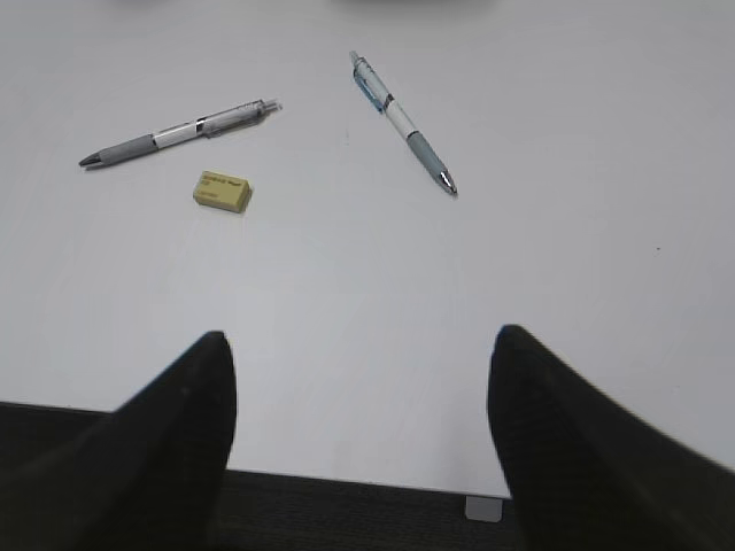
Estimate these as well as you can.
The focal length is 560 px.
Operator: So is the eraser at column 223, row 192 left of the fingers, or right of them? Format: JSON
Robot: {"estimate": "left"}
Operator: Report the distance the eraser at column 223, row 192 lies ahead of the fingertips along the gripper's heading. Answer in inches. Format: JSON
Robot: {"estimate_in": 10.6}
